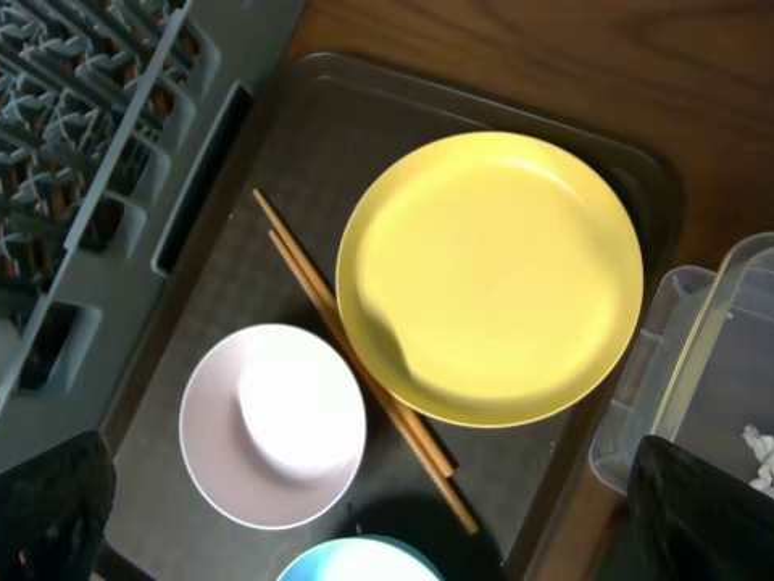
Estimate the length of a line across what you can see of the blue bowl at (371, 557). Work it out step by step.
Actual size ≈ 7.9 cm
Opposite edges: (295, 558), (426, 558)
Size in the image = 426 − 295 = 131 px
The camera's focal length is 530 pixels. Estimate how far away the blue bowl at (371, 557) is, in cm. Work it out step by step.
Distance = focal length × actual size / size in the image = 530 × 7.9 / 131 = 32.0 cm
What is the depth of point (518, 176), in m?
0.347
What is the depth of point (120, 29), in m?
0.426
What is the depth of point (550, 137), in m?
0.349
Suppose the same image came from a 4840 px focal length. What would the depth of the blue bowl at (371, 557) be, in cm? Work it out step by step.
Distance = focal length × actual size / size in the image = 4840 × 7.9 / 131 = 291.9 cm
